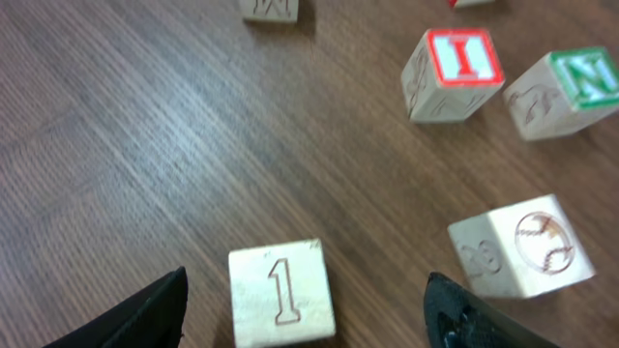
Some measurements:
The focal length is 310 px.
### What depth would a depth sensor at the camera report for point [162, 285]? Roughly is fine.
3 in

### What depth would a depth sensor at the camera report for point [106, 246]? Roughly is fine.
5 in

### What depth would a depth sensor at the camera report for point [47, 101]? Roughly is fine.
6 in

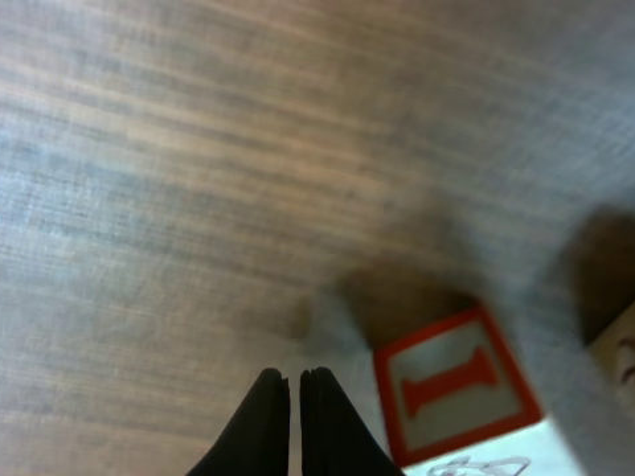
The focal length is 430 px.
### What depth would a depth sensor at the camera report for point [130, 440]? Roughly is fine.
5 in

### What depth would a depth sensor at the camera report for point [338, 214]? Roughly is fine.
3 in

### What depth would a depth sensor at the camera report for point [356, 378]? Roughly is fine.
4 in

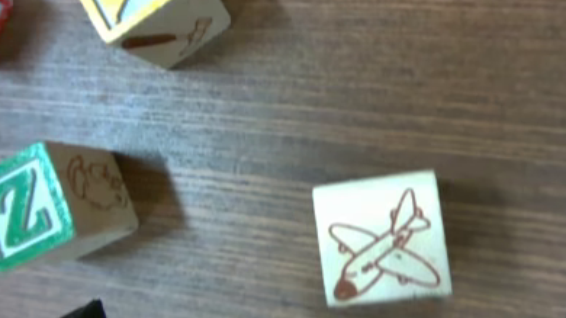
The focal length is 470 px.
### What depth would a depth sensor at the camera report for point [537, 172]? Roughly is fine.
5 in

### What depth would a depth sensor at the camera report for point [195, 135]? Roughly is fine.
6 in

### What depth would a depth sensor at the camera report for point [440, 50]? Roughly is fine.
5 in

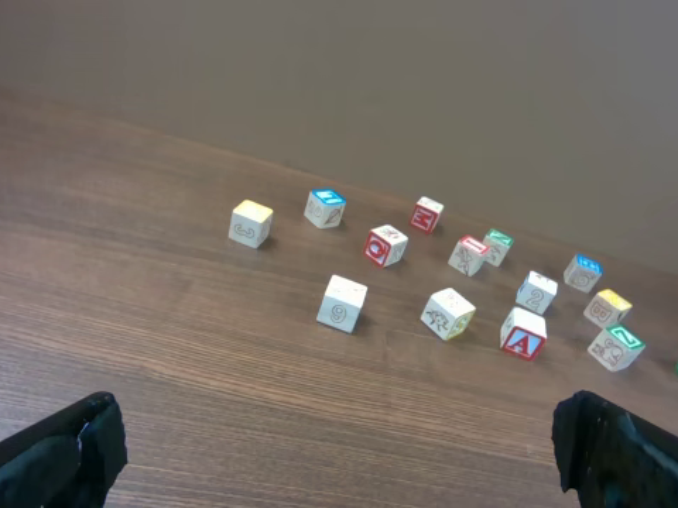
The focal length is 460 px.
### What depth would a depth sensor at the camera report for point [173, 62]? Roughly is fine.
22 in

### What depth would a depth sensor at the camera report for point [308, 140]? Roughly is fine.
23 in

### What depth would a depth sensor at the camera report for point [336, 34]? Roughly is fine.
21 in

